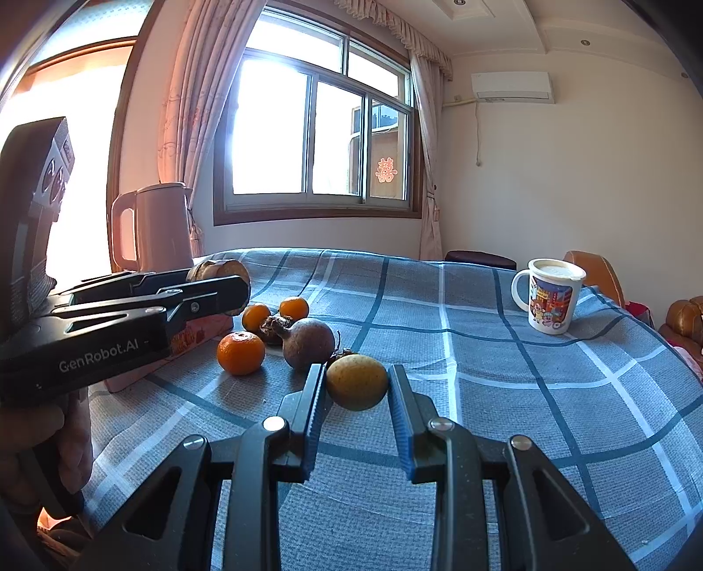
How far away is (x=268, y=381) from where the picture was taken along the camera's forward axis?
0.23 metres

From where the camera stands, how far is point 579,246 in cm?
164.8

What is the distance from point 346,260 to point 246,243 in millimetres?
990

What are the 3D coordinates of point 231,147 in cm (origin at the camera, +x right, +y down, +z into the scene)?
(-61.5, -77.8, 108.7)

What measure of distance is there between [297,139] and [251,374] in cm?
163.5

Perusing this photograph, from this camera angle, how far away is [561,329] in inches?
12.64

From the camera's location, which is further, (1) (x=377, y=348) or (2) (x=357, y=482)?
(1) (x=377, y=348)

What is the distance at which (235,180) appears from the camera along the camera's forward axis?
1.24 metres

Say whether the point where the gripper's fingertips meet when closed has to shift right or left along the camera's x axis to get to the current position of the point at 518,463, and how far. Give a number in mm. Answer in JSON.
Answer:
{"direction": "right", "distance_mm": 44}

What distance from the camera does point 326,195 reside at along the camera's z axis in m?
1.67

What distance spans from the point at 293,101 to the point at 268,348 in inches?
66.32

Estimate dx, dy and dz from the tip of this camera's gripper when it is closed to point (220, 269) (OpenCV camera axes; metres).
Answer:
(-0.079, -0.056, 0.014)

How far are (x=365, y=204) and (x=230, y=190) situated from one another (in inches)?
41.66

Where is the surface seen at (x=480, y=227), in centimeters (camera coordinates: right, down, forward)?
(118.1, -70.9, 227.7)

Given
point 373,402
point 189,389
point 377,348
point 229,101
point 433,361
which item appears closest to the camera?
point 373,402

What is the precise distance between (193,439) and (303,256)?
0.49 meters

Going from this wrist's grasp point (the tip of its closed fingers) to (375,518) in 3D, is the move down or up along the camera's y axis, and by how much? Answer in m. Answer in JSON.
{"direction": "down", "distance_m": 0.082}

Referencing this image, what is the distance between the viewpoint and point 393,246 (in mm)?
2218

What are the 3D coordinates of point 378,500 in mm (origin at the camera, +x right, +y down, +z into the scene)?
(14, 114, 124)

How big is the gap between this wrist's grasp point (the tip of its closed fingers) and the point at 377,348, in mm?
173

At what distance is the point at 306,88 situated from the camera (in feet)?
4.34

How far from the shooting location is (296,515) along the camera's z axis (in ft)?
0.37

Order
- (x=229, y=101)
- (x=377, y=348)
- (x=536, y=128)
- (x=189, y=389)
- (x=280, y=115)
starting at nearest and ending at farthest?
1. (x=189, y=389)
2. (x=377, y=348)
3. (x=229, y=101)
4. (x=280, y=115)
5. (x=536, y=128)

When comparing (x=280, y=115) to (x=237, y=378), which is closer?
(x=237, y=378)

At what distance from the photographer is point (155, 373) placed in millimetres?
219

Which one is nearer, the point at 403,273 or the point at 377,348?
the point at 377,348
